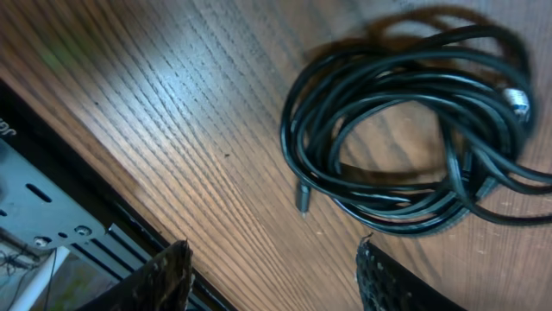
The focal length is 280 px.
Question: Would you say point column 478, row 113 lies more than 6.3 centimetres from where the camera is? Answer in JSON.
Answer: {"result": true}

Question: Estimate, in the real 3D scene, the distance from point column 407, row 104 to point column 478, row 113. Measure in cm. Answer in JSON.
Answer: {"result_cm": 3.2}

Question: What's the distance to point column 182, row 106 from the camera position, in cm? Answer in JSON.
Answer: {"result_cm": 15.3}

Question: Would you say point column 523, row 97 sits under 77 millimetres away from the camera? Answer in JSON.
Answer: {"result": false}

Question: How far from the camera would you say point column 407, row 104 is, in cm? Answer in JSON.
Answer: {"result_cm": 14.3}

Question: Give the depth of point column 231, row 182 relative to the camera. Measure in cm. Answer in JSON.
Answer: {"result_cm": 18.6}

